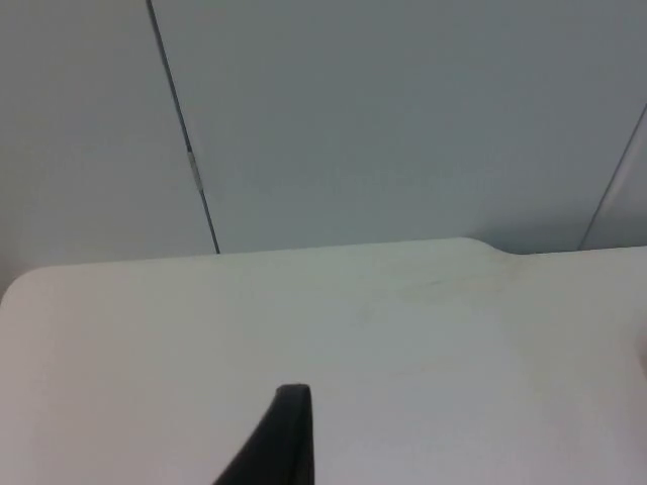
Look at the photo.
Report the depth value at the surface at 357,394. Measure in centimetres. 55.2 cm.
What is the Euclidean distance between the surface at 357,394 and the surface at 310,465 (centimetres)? 48.3 cm.
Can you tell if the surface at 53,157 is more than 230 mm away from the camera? Yes.
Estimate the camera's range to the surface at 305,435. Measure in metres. 0.089 m.
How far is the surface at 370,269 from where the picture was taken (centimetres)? 64.1 cm.
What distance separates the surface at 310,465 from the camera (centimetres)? 8.0 cm.
